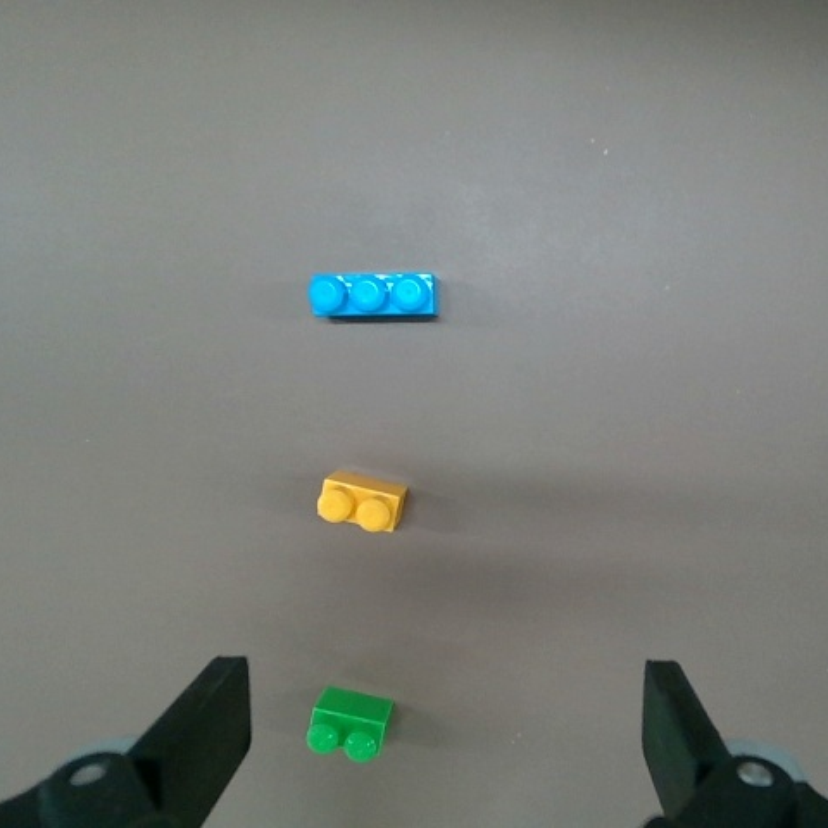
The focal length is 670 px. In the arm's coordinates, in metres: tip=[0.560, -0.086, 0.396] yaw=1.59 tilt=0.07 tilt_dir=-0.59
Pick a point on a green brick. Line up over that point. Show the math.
Green brick: pixel (349, 720)
Going straight down, the gripper lands at: (499, 424)
Offset right in the image ~ -0.130 m
Offset up in the image ~ -0.242 m
Image right, in the arm's axes = (cos(yaw), sin(yaw)) = (cos(1.59), sin(1.59)) = (-0.019, 1.000)
Image up, in the arm's axes = (-sin(yaw), cos(yaw)) = (-1.000, -0.019)
Move = offset right * image right + offset up * image up = -0.130 * (-0.019, 1.000) + (-0.242) * (-1.000, -0.019) = (0.244, -0.125) m
Target = tip + move = (0.560, -0.086) + (0.244, -0.125) = (0.804, -0.211) m
Length of the move = sqrt(0.244**2 + (-0.125)**2) = 0.274 m
Lined up already (within 0.02 m)? 0.274 >= 0.02, so no
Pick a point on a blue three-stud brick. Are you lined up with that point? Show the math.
Blue three-stud brick: pixel (373, 295)
Going straight down, the gripper lands at: (499, 424)
Offset right in the image ~ -0.092 m
Offset up in the image ~ 0.107 m
Image right, in the arm's axes = (cos(yaw), sin(yaw)) = (cos(1.59), sin(1.59)) = (-0.019, 1.000)
Image up, in the arm's axes = (-sin(yaw), cos(yaw)) = (-1.000, -0.019)
Move = offset right * image right + offset up * image up = -0.092 * (-0.019, 1.000) + 0.107 * (-1.000, -0.019) = (-0.105, -0.094) m
Target = tip + move = (0.560, -0.086) + (-0.105, -0.094) = (0.455, -0.180) m
Length of the move = sqrt((-0.105)**2 + (-0.094)**2) = 0.141 m
Lined up (within 0.02 m)? 0.141 >= 0.02, so no
